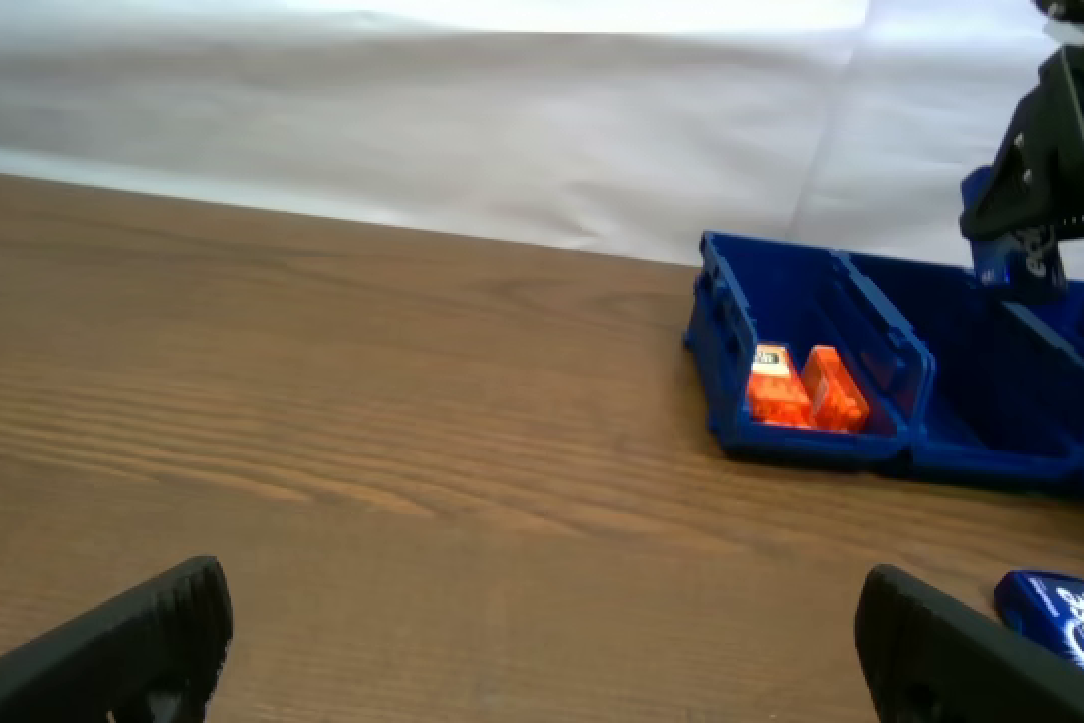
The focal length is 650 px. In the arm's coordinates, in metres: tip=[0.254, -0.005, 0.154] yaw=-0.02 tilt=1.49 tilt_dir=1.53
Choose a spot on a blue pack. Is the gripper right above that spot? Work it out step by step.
Blue pack: at (1050, 605)
Spot straight below the gripper: below the picture
Offset right in the picture ≈ 0.240 m
Offset up in the picture ≈ 0.136 m
Picture right, in the arm's axes = (cos(yaw), sin(yaw)) = (cos(-0.02), sin(-0.02)) = (1.000, -0.020)
Picture up, in the arm's axes = (-sin(yaw), cos(yaw)) = (0.020, 1.000)
Move = offset right × picture right + offset up × picture up = 0.240 × (1.000, -0.020) + 0.136 × (0.020, 1.000) = (0.243, 0.131) m
Goal = tip + move = (0.254, -0.005) + (0.243, 0.131) = (0.497, 0.126) m
Length of the move = √(0.243² + 0.131²) = 0.276 m
Lined up (within 0.02 m)? 0.276 ≥ 0.02, so no
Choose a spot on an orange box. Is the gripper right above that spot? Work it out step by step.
Orange box: at (840, 408)
Spot straight below the gripper: below the picture
Offset right in the picture ≈ 0.178 m
Offset up in the picture ≈ 0.248 m
Picture right, in the arm's axes = (cos(yaw), sin(yaw)) = (cos(-0.02), sin(-0.02)) = (1.000, -0.020)
Picture up, in the arm's axes = (-sin(yaw), cos(yaw)) = (0.020, 1.000)
Move = offset right × picture right + offset up × picture up = 0.178 × (1.000, -0.020) + 0.248 × (0.020, 1.000) = (0.183, 0.244) m
Goal = tip + move = (0.254, -0.005) + (0.183, 0.244) = (0.437, 0.239) m
Length of the move = √(0.183² + 0.244²) = 0.305 m
Lined up (within 0.02 m)? 0.305 ≥ 0.02, so no
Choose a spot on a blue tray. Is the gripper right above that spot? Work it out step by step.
Blue tray: at (1028, 398)
Spot straight below the gripper: below the picture
Offset right in the picture ≈ 0.301 m
Offset up in the picture ≈ 0.274 m
Picture right, in the arm's axes = (cos(yaw), sin(yaw)) = (cos(-0.02), sin(-0.02)) = (1.000, -0.020)
Picture up, in the arm's axes = (-sin(yaw), cos(yaw)) = (0.020, 1.000)
Move = offset right × picture right + offset up × picture up = 0.301 × (1.000, -0.020) + 0.274 × (0.020, 1.000) = (0.306, 0.268) m
Goal = tip + move = (0.254, -0.005) + (0.306, 0.268) = (0.560, 0.263) m
Length of the move = √(0.306² + 0.268²) = 0.407 m
Lined up (within 0.02 m)? 0.407 ≥ 0.02, so no
